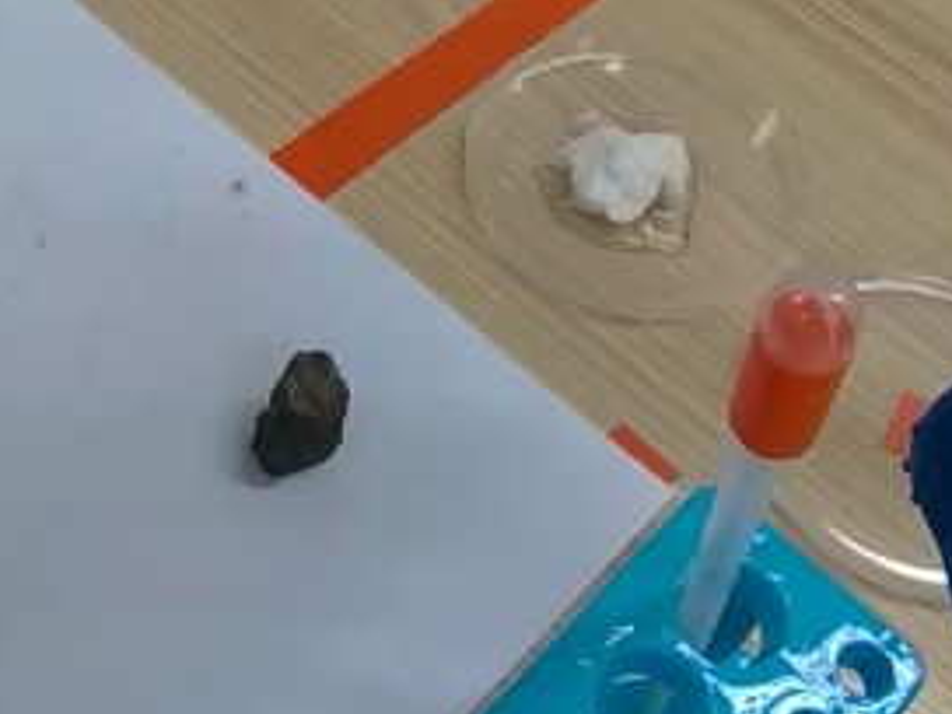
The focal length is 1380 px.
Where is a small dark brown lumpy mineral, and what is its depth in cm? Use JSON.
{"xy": [302, 425], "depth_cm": 30.9}
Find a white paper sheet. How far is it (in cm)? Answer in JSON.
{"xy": [110, 687], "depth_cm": 29.0}
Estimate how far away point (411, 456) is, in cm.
32.9
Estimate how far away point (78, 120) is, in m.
0.363
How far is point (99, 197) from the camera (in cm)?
35.2
